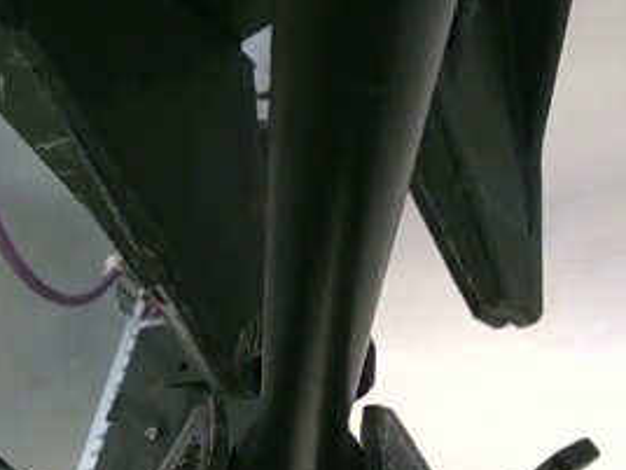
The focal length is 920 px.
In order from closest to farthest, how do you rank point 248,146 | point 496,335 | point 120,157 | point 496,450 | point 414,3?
point 414,3
point 120,157
point 248,146
point 496,450
point 496,335

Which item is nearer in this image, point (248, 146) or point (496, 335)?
point (248, 146)

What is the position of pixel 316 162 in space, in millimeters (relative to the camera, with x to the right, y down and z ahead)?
(0, -5, 61)

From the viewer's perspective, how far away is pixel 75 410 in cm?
52.4

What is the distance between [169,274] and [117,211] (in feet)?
0.042

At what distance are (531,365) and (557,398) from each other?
0.071 feet

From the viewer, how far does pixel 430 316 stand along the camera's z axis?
0.441 metres

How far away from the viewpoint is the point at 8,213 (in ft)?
2.344

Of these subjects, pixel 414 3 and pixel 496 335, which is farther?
pixel 496 335

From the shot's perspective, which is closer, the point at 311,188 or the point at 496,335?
the point at 311,188

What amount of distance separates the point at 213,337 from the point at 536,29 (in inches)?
2.83

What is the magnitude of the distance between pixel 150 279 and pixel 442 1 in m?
0.107

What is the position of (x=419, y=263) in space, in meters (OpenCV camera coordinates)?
(0.054, 0.015, 0.467)

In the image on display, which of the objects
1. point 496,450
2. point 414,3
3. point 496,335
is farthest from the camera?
point 496,335

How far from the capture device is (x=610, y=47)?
1.632ft

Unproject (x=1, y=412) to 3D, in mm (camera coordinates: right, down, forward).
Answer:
(-191, 109, 557)

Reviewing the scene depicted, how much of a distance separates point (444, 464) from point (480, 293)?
275mm

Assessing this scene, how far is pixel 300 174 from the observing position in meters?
0.063

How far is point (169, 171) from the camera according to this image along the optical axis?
0.156 meters

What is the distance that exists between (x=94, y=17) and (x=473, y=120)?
0.221 ft

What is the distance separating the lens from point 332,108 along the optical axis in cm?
5.6

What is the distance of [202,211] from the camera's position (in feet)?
0.524

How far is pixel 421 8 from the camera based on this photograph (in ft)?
0.166
